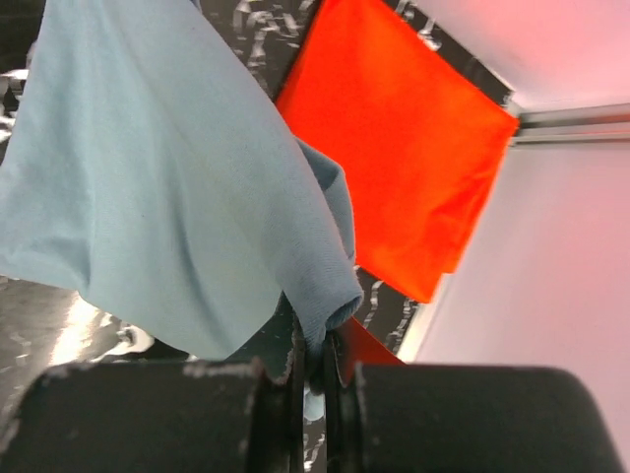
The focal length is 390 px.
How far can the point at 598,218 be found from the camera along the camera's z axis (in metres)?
0.352

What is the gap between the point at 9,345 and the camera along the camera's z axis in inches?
10.74

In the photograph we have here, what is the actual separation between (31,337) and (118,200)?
5.21 inches

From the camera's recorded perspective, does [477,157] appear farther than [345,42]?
Yes

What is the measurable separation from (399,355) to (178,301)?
262 millimetres

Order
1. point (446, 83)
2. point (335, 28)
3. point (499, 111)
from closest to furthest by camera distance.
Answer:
point (335, 28) < point (446, 83) < point (499, 111)

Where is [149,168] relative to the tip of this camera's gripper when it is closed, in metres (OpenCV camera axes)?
(-0.100, -0.063, 0.081)

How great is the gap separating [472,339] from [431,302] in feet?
0.188

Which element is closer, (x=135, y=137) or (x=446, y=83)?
(x=135, y=137)

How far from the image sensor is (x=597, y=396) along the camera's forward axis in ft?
1.001

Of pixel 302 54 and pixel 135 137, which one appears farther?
pixel 302 54

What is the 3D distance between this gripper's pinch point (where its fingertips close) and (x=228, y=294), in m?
0.099

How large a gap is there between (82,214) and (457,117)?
32.3cm

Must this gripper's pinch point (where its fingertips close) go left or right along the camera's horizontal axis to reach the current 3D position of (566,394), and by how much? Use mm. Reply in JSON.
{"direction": "right", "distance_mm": 23}

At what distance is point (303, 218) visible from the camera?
120 millimetres

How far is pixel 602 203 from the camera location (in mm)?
353

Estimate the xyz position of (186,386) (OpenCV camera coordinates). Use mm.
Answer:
(-11, 13, 33)

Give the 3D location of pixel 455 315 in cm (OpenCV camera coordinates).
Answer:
(15.6, 8.6, 43.9)

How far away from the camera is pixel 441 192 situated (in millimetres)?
374

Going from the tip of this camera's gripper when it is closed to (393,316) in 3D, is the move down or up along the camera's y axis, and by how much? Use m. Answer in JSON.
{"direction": "down", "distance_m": 0.061}

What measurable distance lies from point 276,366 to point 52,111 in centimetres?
23.9

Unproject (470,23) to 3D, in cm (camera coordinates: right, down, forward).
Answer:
(13.5, -19.4, 34.1)

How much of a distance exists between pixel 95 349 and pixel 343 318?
270 millimetres

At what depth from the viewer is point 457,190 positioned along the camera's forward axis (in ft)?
1.249

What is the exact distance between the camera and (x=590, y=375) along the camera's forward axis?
1.028ft

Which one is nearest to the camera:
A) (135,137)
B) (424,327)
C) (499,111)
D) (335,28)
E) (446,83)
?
(135,137)

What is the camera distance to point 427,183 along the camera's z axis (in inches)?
14.41
